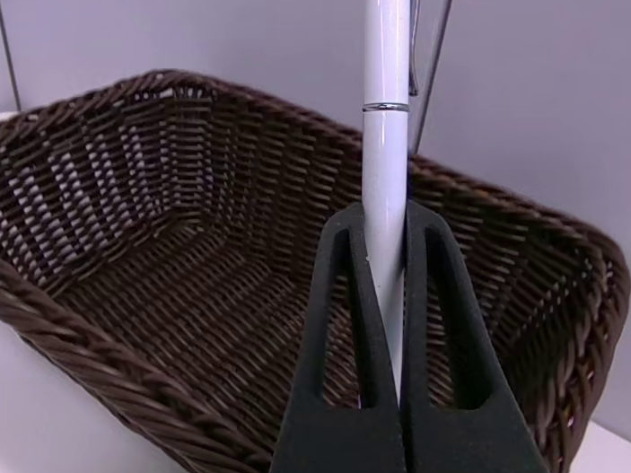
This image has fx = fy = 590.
point (470, 150) distance from viewpoint (millimetres):
303
3D distance between point (242, 64) and point (253, 126) (millimetres):
51
foreground pick, point (157, 288) vs point (626, 162):
point (626, 162)
point (588, 295) depth from viewpoint (millimetres):
249
estimated 3D distance, point (470, 150) to point (626, 162) (millimetres):
75
